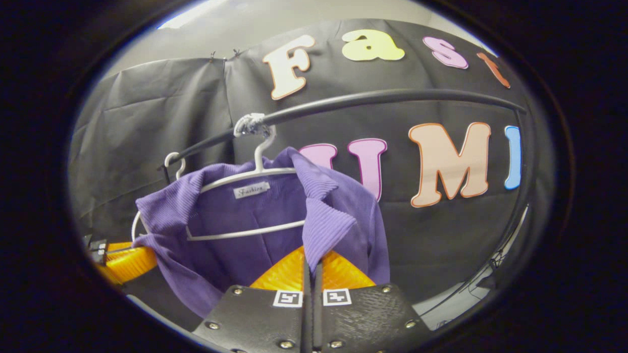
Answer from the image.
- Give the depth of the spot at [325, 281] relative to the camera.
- about 7.8 cm
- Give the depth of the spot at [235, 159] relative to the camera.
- about 66.0 cm
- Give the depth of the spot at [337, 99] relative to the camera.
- about 17.2 cm
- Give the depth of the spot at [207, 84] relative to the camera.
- about 54.6 cm
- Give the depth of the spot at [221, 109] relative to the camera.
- about 60.6 cm
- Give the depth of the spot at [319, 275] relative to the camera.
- about 8.4 cm
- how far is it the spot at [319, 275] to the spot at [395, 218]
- about 50.1 cm
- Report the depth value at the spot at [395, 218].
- about 49.3 cm
